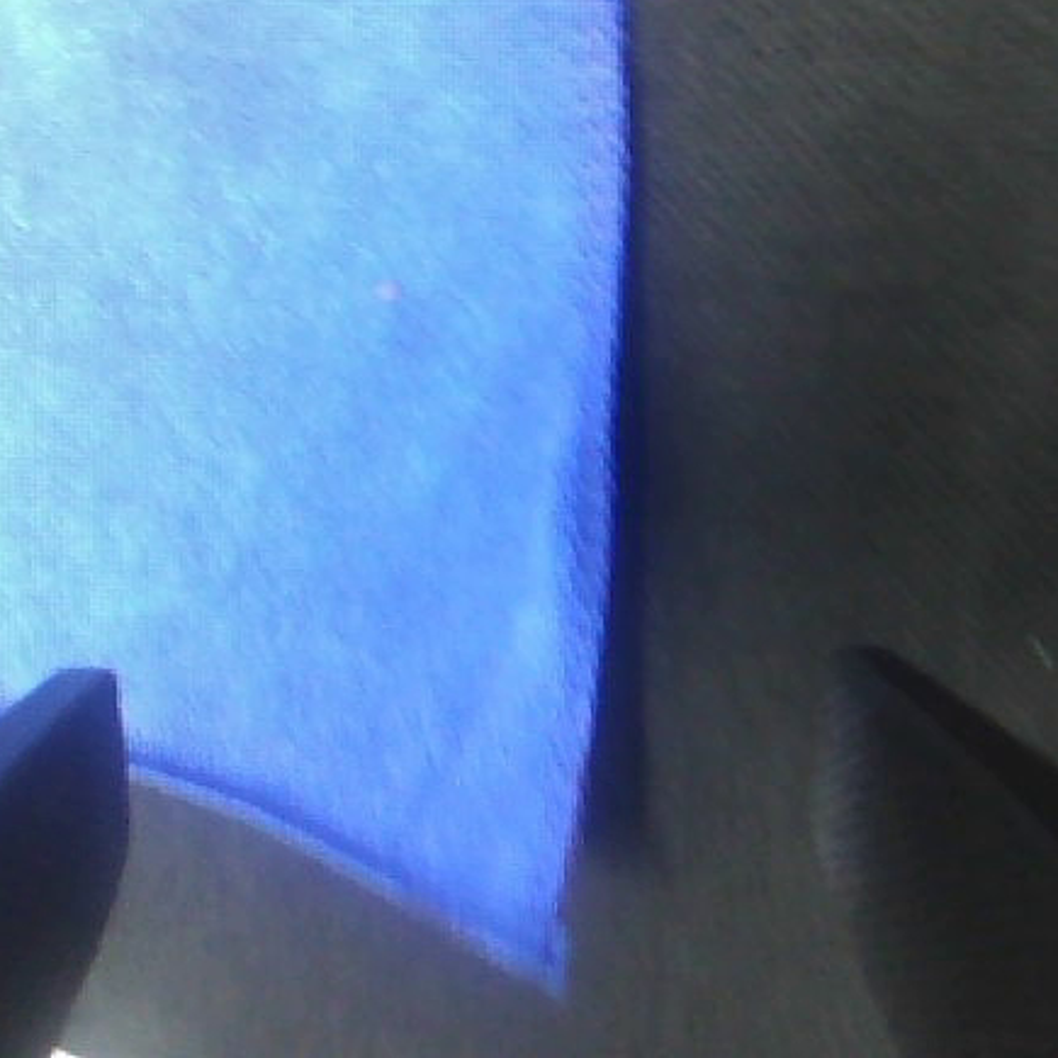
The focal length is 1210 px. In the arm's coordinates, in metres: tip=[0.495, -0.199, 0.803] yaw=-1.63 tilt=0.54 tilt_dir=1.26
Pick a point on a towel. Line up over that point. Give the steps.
Towel: at (154, 242)
Where the gripper would land: (666, 571)
Gap right in the picture ≈ -0.093 m
Gap up in the picture ≈ 0.042 m
Picture right, in the arm's axes = (cos(yaw), sin(yaw)) = (cos(-1.63), sin(-1.63)) = (-0.059, -0.998)
Picture up, in the arm's axes = (-sin(yaw), cos(yaw)) = (0.998, -0.059)
Move = gap right × picture right + gap up × picture up = -0.093 × (-0.059, -0.998) + 0.042 × (0.998, -0.059) = (0.047, 0.090) m
New position = tip + move = (0.495, -0.199) + (0.047, 0.090) = (0.542, -0.109) m
Length of the move = √(0.047² + 0.090²) = 0.102 m
Lined up to begin with (within 0.02 m)? 0.102 ≥ 0.02, so no
